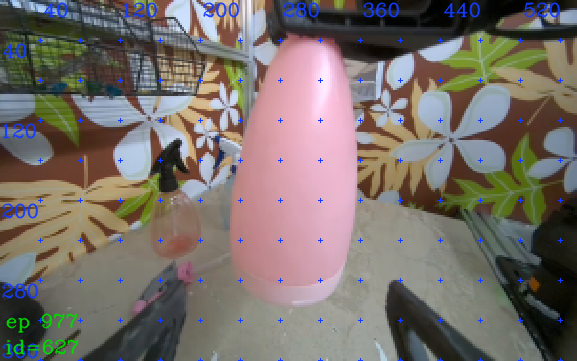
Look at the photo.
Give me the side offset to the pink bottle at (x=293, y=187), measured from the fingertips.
right: 0.003 m
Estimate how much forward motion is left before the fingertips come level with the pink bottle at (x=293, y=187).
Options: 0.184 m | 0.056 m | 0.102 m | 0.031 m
0.031 m
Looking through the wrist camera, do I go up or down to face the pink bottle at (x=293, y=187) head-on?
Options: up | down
up
